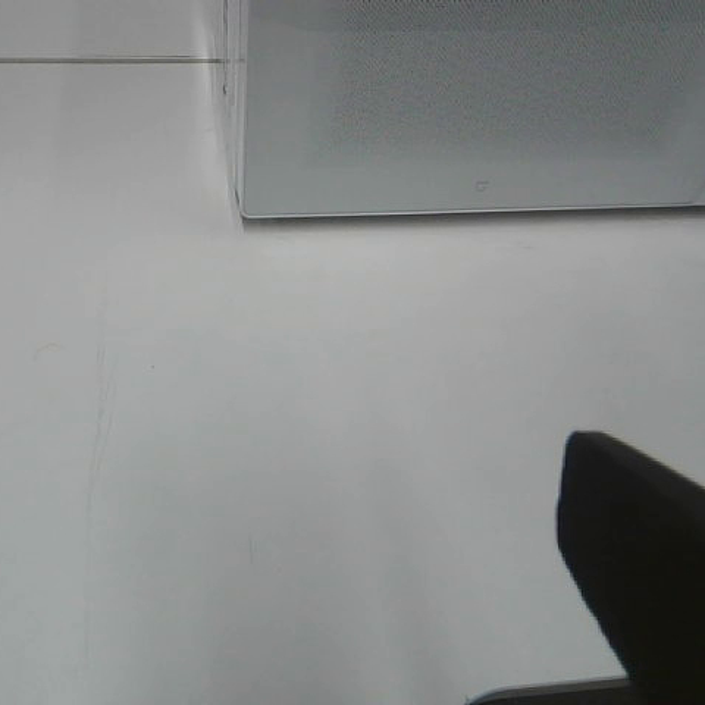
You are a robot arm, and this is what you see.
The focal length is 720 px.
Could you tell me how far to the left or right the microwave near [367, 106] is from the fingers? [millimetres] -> 68 millimetres right, more or less.
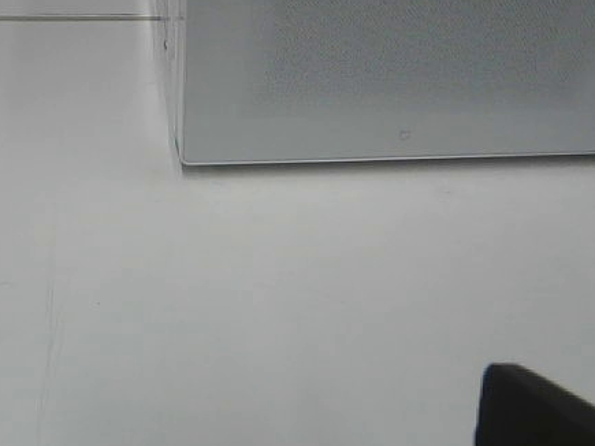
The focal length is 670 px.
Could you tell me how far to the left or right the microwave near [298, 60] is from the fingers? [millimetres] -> 68 millimetres right, more or less.
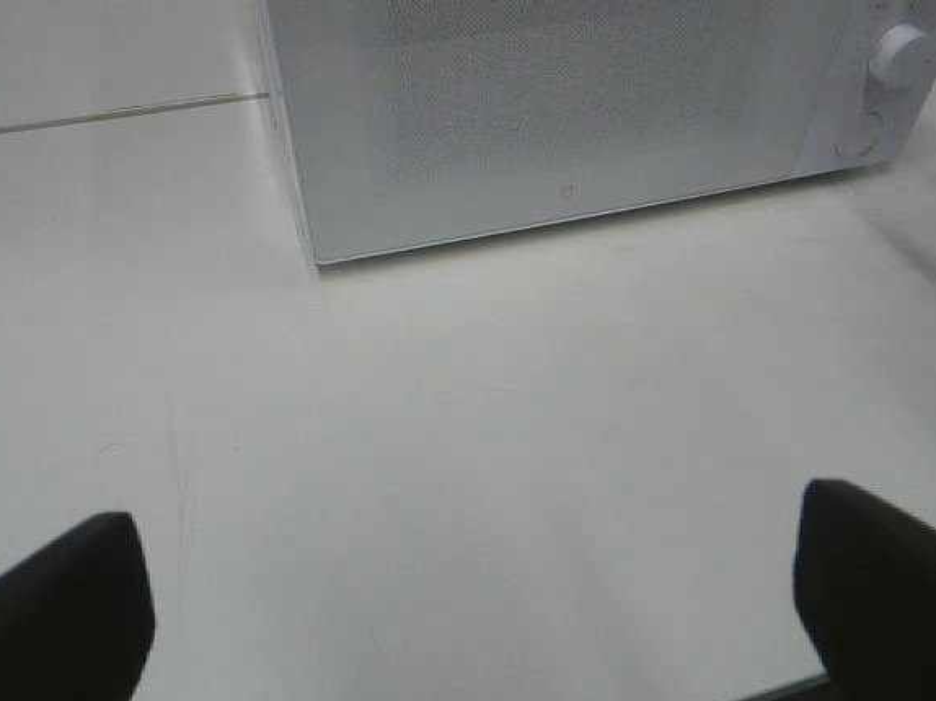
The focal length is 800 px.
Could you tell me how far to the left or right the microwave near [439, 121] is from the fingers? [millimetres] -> 15 millimetres left, more or less.
